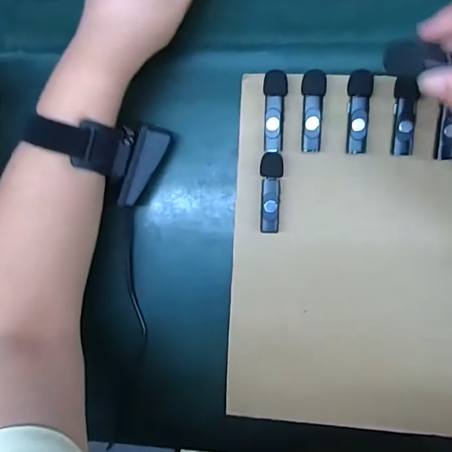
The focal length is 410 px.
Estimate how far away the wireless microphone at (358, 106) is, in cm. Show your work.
Opposite edges: (360, 69), (359, 153)
Actual size across the view ~ 6.8 cm
Apparent size = sqrt((360 - 359)**2 + (153 - 69)**2) = 84 px
Distance = focal length * actual size / apparent size = 410 * 6.8 / 84 = 33.2 cm
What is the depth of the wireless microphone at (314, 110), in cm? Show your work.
Opposite edges: (313, 69), (313, 152)
Actual size across the view ~ 6.9 cm
Apparent size = 152 - 69 = 83 px
Distance = focal length * actual size / apparent size = 410 * 6.9 / 83 = 34.1 cm
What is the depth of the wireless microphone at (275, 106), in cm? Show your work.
Opposite edges: (275, 70), (275, 152)
Actual size across the view ~ 6.9 cm
Apparent size = 152 - 70 = 82 px
Distance = focal length * actual size / apparent size = 410 * 6.9 / 82 = 34.5 cm
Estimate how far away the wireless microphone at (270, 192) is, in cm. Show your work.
Opposite edges: (271, 152), (271, 233)
Actual size across the view ~ 6.9 cm
Apparent size = 233 - 152 = 81 px
Distance = focal length * actual size / apparent size = 410 * 6.9 / 81 = 34.9 cm
